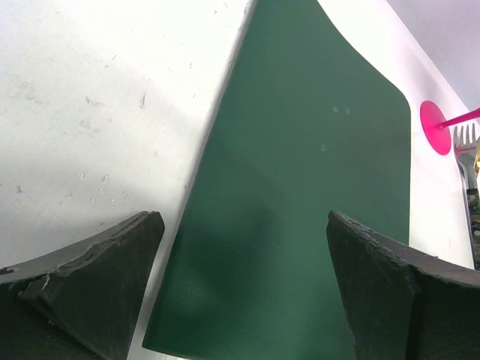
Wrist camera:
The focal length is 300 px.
> how much do we shift the wrist sideways to center the fingers on the fork at (466,146)
I need it in cm. Format: JSON Count right as positive.
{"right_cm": 30.1}
> Is the fingertip distance to the dark green placemat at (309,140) shorter than 4 cm? Format: JSON
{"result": false}
> find the forward offset of the fork at (466,146) from the fingertips along the gripper's pointing direction
I need it in cm. Format: JSON
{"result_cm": 21.0}
